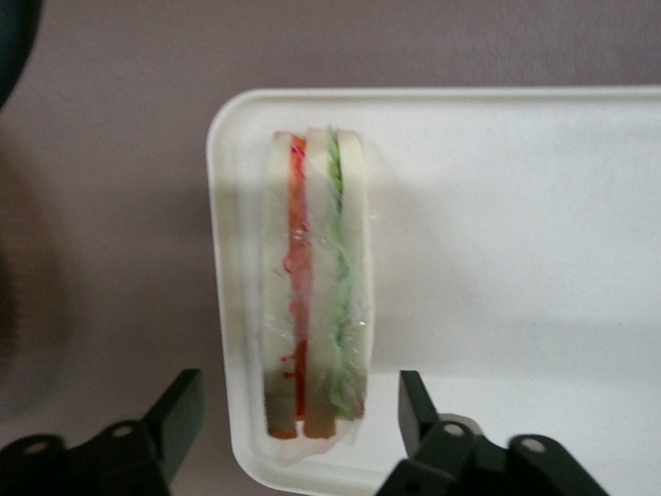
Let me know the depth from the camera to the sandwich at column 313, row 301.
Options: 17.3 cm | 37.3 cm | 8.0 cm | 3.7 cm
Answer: 17.3 cm
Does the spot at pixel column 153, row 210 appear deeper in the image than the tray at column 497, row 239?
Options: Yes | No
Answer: Yes
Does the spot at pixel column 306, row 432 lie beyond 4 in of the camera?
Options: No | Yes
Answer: Yes
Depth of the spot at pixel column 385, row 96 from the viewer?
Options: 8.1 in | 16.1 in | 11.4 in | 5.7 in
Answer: 8.1 in
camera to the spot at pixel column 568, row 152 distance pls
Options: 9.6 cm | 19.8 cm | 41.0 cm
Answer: 19.8 cm
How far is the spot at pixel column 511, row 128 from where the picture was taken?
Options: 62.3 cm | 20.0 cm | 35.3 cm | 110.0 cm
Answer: 20.0 cm
